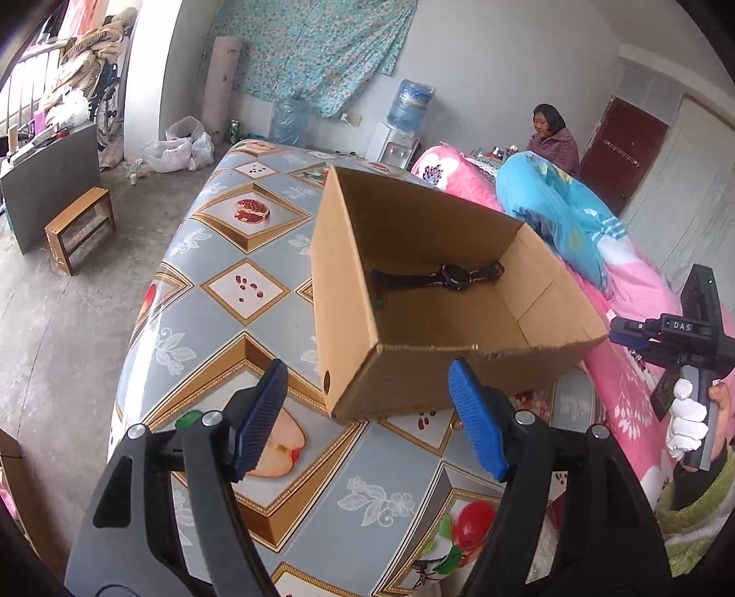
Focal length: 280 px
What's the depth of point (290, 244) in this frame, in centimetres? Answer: 33.7
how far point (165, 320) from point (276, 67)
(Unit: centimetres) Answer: 203.5
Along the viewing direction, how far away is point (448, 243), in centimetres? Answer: 38.7
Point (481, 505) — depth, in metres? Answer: 0.183
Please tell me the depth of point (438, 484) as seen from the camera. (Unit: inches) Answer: 7.6
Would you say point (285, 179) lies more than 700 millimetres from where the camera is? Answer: no
